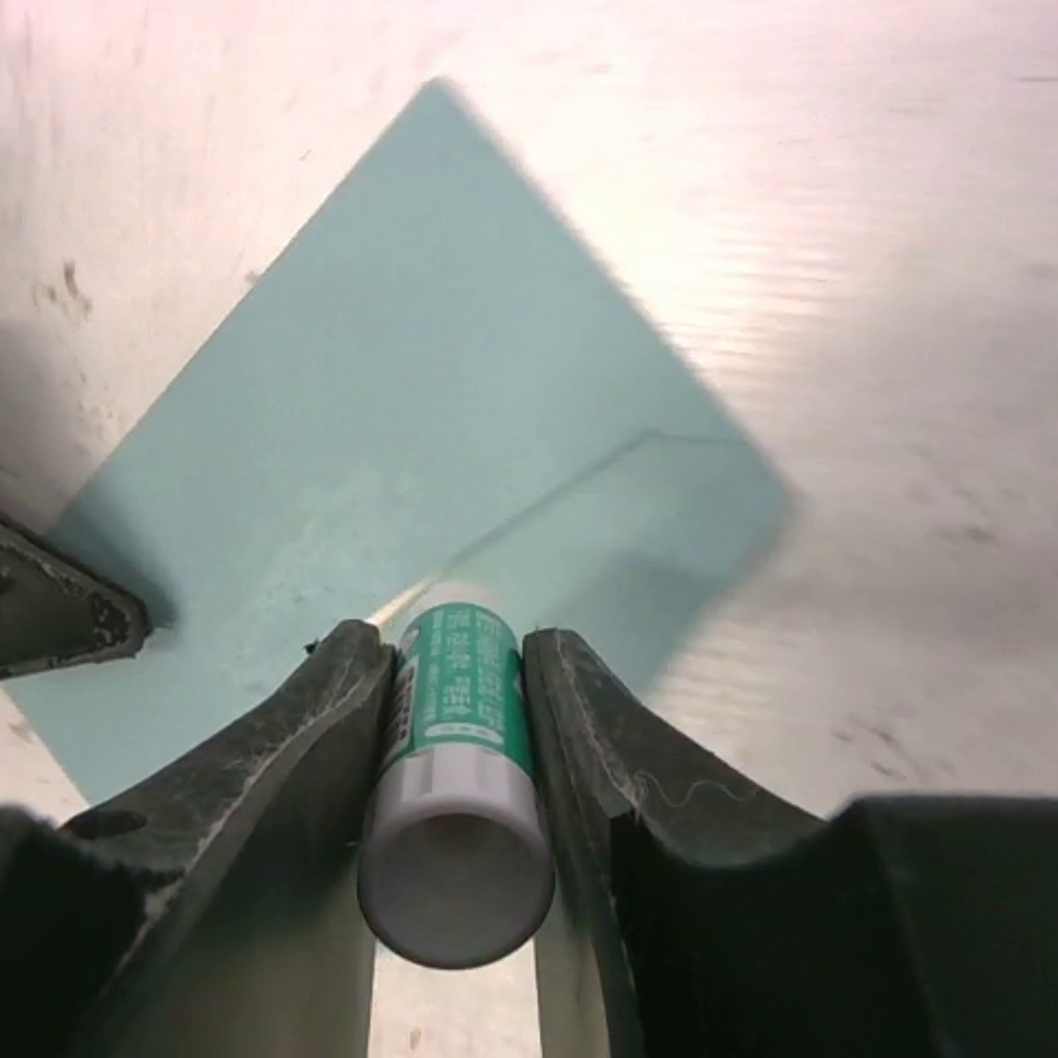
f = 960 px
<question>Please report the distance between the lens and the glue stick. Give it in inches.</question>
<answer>3.8 inches</answer>
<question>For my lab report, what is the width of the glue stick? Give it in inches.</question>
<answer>0.7 inches</answer>
